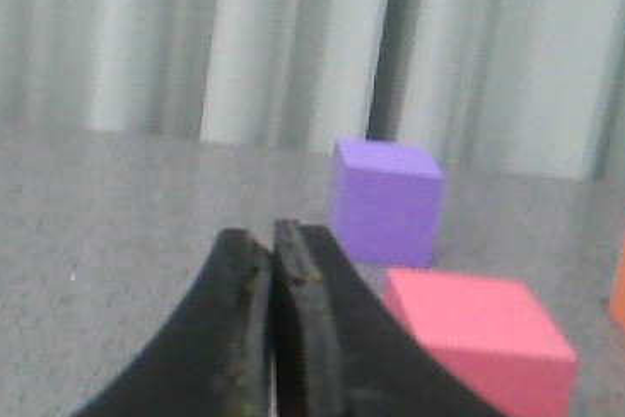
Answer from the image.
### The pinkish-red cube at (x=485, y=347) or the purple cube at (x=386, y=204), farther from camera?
the purple cube

